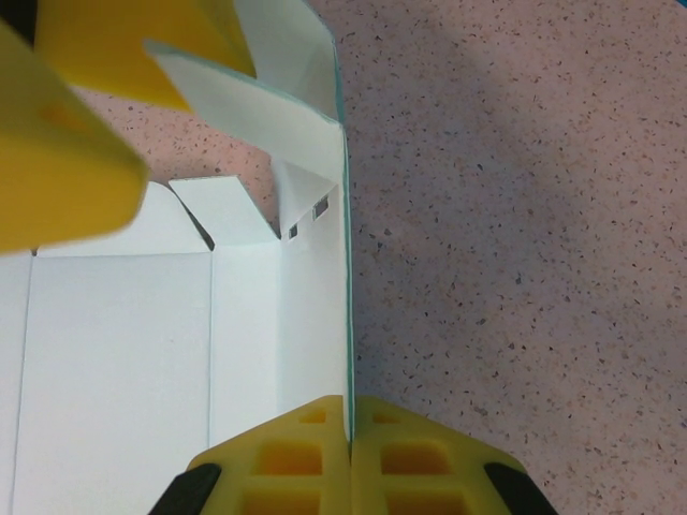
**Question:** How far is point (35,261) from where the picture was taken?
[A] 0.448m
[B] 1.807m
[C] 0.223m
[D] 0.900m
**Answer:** [C] 0.223m

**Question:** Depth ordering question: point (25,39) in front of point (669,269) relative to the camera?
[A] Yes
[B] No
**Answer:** [A] Yes

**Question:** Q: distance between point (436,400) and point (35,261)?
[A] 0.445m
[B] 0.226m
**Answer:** [B] 0.226m

